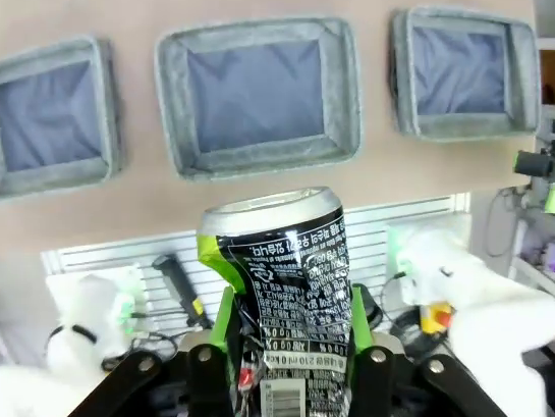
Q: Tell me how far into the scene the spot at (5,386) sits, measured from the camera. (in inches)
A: 17.1in
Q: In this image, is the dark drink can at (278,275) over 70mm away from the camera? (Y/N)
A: Y
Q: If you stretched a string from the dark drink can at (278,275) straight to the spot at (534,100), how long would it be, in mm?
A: 692mm
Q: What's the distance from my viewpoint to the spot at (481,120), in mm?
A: 624mm
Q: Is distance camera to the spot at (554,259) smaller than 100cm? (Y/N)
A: N
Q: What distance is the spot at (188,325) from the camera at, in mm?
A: 831mm
